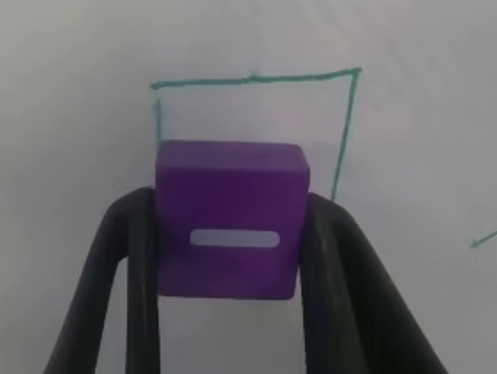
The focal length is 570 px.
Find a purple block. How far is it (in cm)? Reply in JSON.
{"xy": [229, 186], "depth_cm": 10.8}
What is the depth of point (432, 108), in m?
0.133
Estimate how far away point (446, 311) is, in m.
0.162
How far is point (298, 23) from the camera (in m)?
0.123
